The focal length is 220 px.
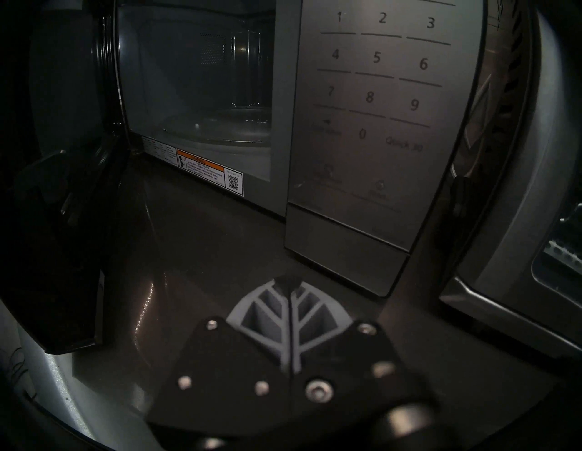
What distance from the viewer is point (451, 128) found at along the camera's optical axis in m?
0.08

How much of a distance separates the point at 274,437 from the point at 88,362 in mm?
141

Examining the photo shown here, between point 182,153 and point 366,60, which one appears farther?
point 182,153

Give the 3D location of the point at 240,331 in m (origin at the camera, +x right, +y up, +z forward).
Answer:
(-0.016, -0.038, 0.074)

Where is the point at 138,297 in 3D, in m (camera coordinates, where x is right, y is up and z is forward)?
(-0.108, -0.056, 0.147)

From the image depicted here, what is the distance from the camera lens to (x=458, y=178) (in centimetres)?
24.7

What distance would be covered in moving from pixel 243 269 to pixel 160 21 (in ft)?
1.52

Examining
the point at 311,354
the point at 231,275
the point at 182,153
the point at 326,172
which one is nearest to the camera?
the point at 311,354

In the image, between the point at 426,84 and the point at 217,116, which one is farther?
the point at 217,116

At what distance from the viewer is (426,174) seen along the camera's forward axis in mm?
98

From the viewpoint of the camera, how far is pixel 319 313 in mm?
86

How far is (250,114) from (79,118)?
317 millimetres

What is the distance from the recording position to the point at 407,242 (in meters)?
0.12

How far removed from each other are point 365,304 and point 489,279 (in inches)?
3.22

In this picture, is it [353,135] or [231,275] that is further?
[231,275]

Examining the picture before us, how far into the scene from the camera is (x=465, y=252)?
11.0 cm

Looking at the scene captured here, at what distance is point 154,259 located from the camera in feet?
0.59

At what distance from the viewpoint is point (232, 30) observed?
440 mm

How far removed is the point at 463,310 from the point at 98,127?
52.8 centimetres

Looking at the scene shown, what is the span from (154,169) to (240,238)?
8.96 inches

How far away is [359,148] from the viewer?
11.2 cm

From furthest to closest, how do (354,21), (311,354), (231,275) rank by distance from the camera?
(231,275) > (354,21) > (311,354)

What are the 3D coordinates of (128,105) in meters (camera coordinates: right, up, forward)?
(-0.288, 0.206, 0.350)
